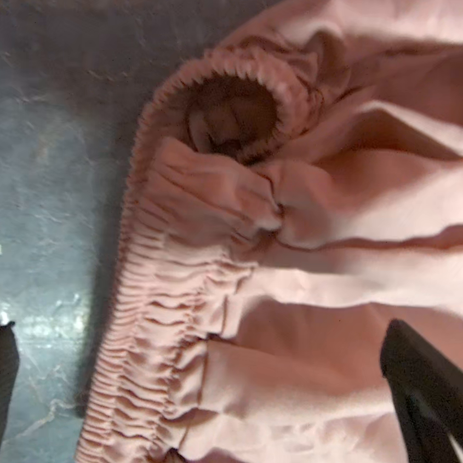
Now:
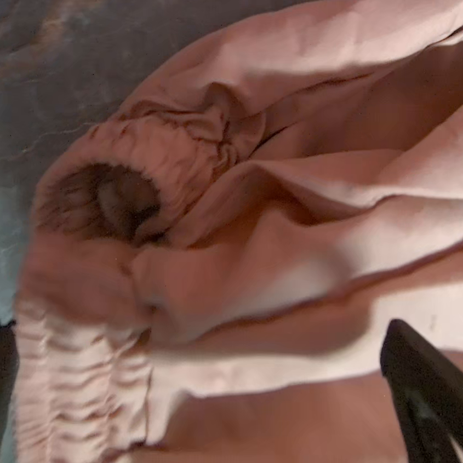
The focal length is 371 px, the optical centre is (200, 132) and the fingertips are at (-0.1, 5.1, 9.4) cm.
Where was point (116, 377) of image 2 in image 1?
[212, 276]
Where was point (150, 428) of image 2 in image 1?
[227, 324]
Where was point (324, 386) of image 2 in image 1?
[390, 310]
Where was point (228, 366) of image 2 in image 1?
[312, 282]
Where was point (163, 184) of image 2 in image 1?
[285, 101]
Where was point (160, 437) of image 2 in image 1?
[234, 333]
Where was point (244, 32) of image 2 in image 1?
out of view
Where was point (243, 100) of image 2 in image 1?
[339, 51]
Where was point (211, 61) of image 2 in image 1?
[320, 9]
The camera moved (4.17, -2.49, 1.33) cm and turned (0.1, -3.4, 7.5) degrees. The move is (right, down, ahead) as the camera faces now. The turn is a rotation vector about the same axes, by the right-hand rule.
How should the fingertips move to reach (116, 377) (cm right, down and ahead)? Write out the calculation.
Same point in image 1: (212, 276)
Lens distortion: small
Without the rotation = (212, 276) rotated by (-0.1, 3.4, -7.5) degrees = (253, 273)
Disparity in x = 253 - 116 = 137 px
Pixels from centre = 253 - 200 = 53 px
Depth = (focal length * move right - pixels from centre * move ahead) / disparity = (371 * 4.17 - 53 * 1.33) / 137 = (1547.07 - 70.49) / 137 = 1476.58 / 137 = 10.8 cm
Right of the camera: about -2.5 cm
Down from the camera: about 6.7 cm
Offset = (right, down, depth) - fingertips = (-2.5, 6.7, 10.8) - (-0.1, 5.1, 9.4) = (-2.4, 1.6, 1.4) cm
Between the fingers? no
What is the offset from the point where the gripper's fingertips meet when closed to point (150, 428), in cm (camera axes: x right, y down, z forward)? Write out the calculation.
Same point in image 1: (227, 324)
Lens distortion: small
Without the rotation = (227, 324) rotated by (-0.1, 3.4, -7.5) degrees = (274, 320)
Disparity in x = 274 - 150 = 124 px
Pixels from centre = 274 - 200 = 74 px
Depth = (focal length * move right - pixels from centre * move ahead) / disparity = (371 * 4.17 - 74 * 1.33) / 124 = (1547.07 - 98.42) / 124 = 1448.65 / 124 = 11.7 cm
Right of the camera: about -1.6 cm
Down from the camera: about 8.8 cm
Offset = (right, down, depth) - fingertips = (-1.6, 8.8, 11.7) - (-0.1, 5.1, 9.4) = (-1.5, 3.7, 2.3) cm
Between the fingers? no
